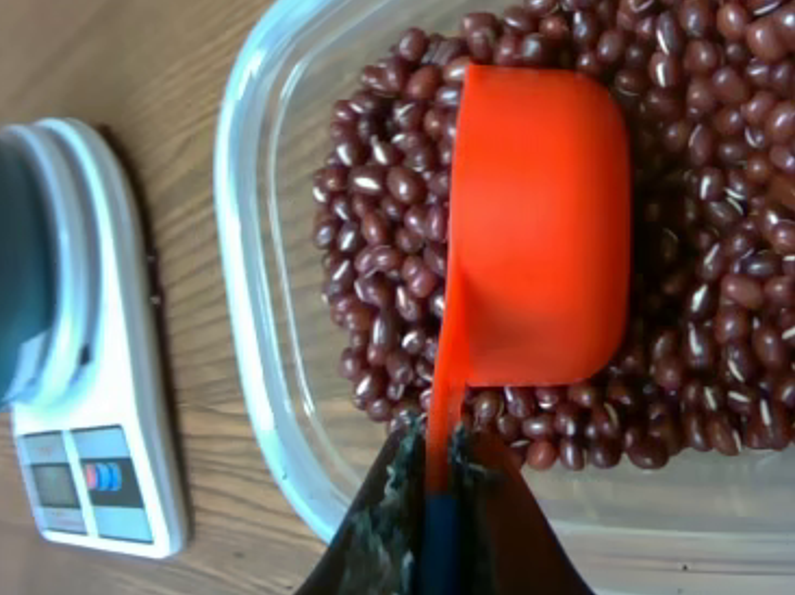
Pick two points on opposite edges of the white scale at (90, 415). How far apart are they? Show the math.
Real size ≈ 21.2 cm
Opposite edges: (44, 120), (112, 549)
Size in the image = √((112 − 44)² + (549 − 120)²) = 434 px
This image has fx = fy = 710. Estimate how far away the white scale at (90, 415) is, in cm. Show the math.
Distance = focal length × real size / size in the image = 710 × 21.2 / 434 = 34.7 cm
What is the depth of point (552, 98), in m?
0.121
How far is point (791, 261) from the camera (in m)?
0.114
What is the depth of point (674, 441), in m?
0.127
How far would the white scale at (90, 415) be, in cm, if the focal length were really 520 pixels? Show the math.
Distance = focal length × real size / size in the image = 520 × 21.2 / 434 = 25.4 cm
